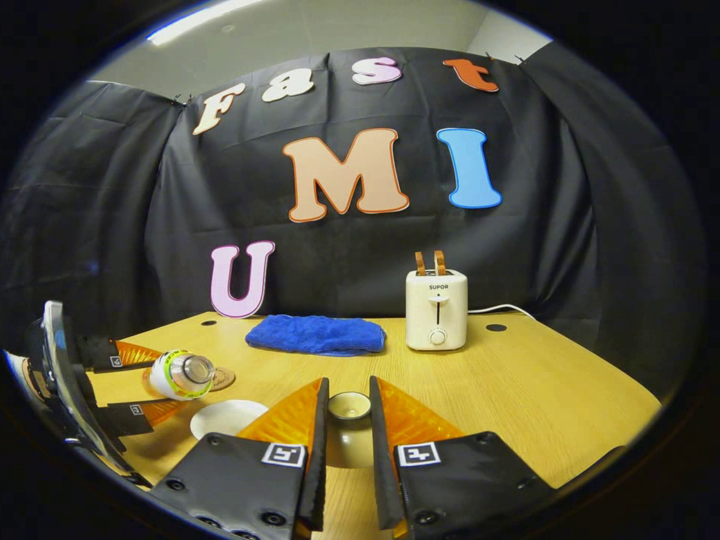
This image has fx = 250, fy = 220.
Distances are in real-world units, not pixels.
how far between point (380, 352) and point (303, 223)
approximately 538mm
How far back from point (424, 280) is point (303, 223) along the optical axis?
approximately 325mm
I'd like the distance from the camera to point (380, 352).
approximately 480mm
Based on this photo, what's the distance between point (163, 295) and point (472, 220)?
approximately 1366mm
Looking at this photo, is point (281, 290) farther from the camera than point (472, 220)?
yes
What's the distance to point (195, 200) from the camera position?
approximately 845mm
